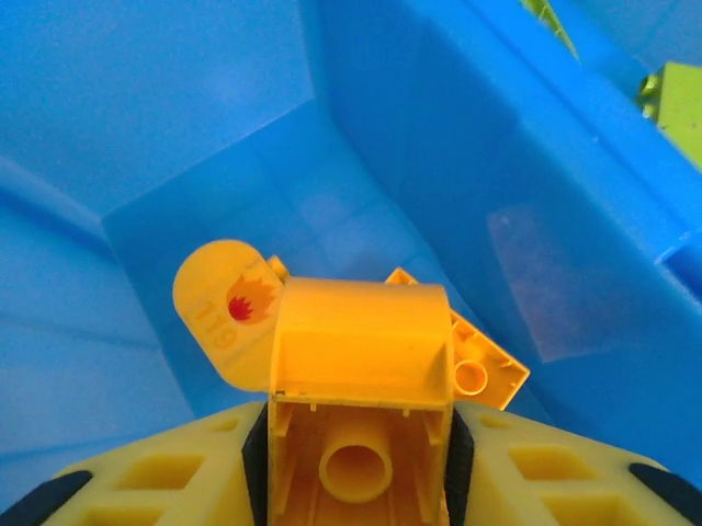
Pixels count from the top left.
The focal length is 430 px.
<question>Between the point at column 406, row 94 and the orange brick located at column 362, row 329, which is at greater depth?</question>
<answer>That would be the point at column 406, row 94.</answer>
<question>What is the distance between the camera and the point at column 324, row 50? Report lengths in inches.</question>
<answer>Depth: 6.9 inches.</answer>
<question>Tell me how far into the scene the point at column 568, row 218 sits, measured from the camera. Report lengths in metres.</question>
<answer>Somewhere near 0.100 metres.</answer>
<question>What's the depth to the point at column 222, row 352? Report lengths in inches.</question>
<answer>Depth: 6.2 inches.</answer>
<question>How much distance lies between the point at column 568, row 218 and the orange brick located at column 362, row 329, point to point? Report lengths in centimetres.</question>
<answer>Just about 5.8 centimetres.</answer>
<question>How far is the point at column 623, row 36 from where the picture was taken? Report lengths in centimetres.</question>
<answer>Looks like 22.4 centimetres.</answer>
